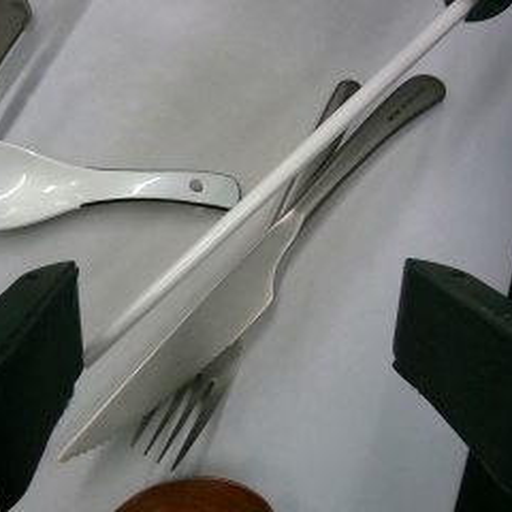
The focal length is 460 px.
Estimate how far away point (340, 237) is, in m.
0.202
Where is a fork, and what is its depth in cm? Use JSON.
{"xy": [203, 391], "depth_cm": 18.4}
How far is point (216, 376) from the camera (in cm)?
18.5
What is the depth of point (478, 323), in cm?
7.6
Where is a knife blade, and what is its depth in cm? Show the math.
Position in the image: (235, 304)
Edges: (241, 262), (272, 291)
Span in pixels = sqrt((272 - 241)**2 + (291 - 262)**2) = 42 px
Actual span ~ 1.7 cm
Depth = focal length * actual span / span in pixels = 460 * 1.7 / 42 = 18.6 cm
